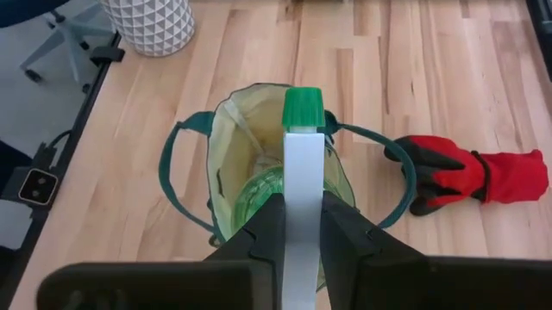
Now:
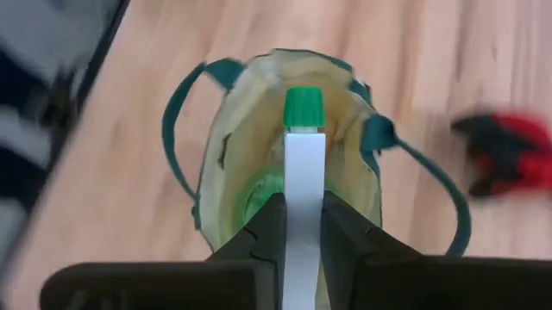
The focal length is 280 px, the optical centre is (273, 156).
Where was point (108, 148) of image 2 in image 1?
[88, 211]
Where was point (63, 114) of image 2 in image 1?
[45, 186]
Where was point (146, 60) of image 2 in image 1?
[120, 128]
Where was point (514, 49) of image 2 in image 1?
[427, 84]
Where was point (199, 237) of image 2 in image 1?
hidden
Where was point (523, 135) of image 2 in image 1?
[436, 153]
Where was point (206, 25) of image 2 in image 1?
[171, 92]
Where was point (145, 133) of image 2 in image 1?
[122, 193]
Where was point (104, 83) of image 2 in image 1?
[83, 152]
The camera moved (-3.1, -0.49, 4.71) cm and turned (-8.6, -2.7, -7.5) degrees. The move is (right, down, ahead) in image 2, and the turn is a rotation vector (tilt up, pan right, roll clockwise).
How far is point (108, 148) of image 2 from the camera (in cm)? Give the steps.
Same point in image 1: (88, 211)
Lens distortion: small
Without the rotation = (88, 211) rotated by (8.6, 2.7, 7.5) degrees = (106, 145)
Disparity in y = 145 − 148 = -3 px, too small to triangulate
Depth ≈ 36.5 cm
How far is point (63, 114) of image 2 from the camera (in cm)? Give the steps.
Same point in image 1: (45, 186)
Lens distortion: small
Without the rotation = (45, 186) rotated by (8.6, 2.7, 7.5) degrees = (66, 115)
Disparity in x = 66 − 63 = 3 px, too small to triangulate
Depth ≈ 35.5 cm
